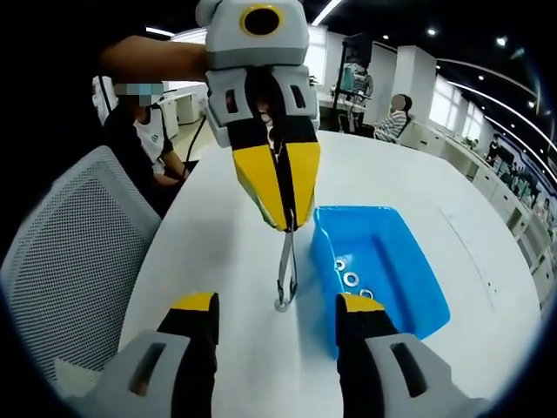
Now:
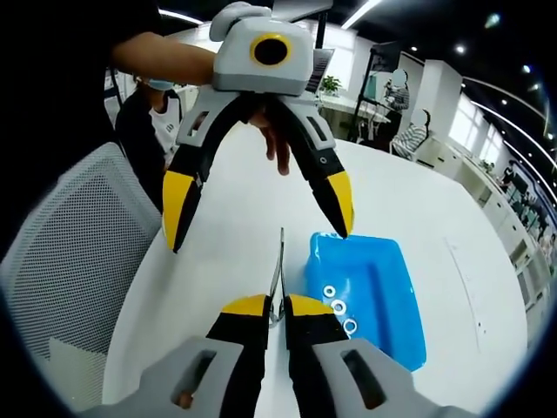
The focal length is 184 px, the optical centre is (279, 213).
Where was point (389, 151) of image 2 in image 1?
[373, 138]
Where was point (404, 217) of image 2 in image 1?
[397, 192]
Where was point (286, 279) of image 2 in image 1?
[296, 259]
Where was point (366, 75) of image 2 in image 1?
[341, 68]
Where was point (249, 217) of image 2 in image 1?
[247, 206]
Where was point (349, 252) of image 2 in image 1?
[351, 224]
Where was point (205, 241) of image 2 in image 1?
[207, 234]
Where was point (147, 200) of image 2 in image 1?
[144, 203]
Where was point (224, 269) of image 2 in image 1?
[230, 258]
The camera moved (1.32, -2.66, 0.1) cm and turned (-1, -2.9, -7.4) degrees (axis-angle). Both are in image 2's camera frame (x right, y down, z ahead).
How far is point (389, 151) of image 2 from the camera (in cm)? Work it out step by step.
Match in image 1: (373, 138)
Lens distortion: too large to triangulate
Estimated depth ~ 166.7 cm
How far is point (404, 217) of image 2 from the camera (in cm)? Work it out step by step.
Match in image 1: (397, 192)
Lens distortion: too large to triangulate
Estimated depth ~ 33.6 cm
